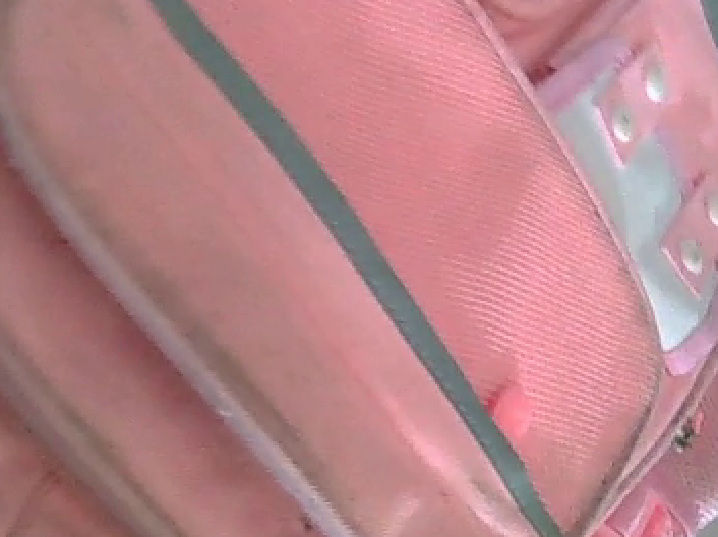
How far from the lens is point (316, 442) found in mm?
183

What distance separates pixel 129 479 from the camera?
0.17 metres

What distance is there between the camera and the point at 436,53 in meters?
0.24

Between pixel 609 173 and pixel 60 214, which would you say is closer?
pixel 60 214

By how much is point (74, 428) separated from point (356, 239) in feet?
0.27

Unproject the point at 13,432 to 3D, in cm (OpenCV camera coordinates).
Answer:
(-7.5, 3.5, 16.6)

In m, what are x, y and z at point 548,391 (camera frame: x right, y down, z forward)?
(0.057, 0.038, 0.246)

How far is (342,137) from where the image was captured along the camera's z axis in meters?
0.22

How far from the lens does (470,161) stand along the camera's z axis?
242 mm

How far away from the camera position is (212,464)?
182 mm

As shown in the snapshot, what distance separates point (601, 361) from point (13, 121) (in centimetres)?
18.7

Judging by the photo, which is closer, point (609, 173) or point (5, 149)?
point (5, 149)

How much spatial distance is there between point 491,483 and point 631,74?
171 millimetres

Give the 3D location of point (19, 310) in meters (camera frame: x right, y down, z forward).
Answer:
(-0.072, 0.009, 0.165)

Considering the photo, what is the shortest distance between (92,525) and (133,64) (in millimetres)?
105

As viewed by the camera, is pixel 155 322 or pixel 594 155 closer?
pixel 155 322

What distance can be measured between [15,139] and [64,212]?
0.02 m

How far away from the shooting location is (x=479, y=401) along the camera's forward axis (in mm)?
219

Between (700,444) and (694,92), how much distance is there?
0.468ft

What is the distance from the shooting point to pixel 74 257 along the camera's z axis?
17.2 centimetres

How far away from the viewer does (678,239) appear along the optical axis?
0.31m
